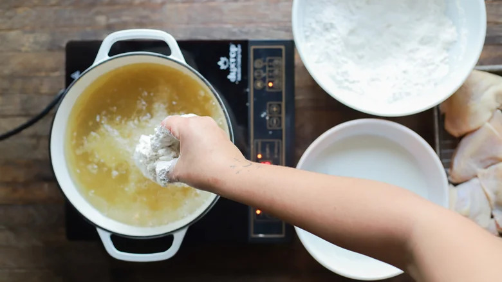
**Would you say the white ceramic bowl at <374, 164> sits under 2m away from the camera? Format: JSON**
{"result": true}

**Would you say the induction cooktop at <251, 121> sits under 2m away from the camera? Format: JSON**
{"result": true}

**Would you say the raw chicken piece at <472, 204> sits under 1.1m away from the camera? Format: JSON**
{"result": true}

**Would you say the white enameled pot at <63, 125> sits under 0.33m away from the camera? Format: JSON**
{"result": false}

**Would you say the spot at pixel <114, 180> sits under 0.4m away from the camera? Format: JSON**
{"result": false}

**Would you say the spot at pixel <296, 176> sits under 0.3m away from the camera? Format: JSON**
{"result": false}

